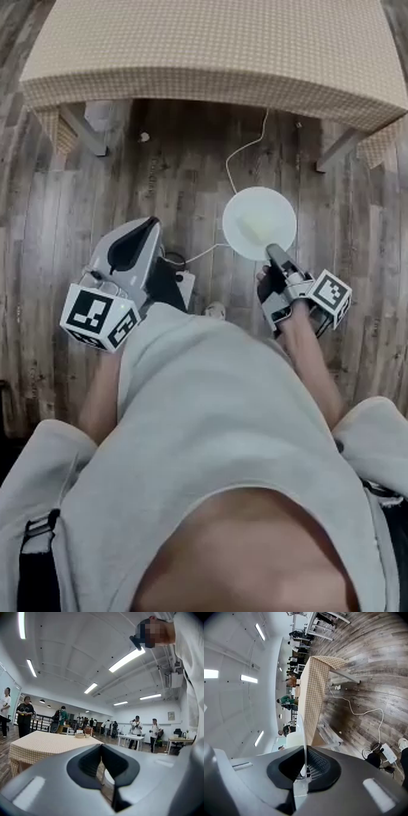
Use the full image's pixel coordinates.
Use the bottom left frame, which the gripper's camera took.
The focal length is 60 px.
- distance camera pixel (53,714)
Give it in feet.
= 13.8
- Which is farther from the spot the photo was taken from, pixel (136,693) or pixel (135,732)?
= pixel (136,693)
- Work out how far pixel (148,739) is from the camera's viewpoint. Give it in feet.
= 11.6
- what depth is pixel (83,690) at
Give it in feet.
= 14.4
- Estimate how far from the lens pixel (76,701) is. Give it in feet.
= 13.4
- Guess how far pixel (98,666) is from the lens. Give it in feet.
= 7.8
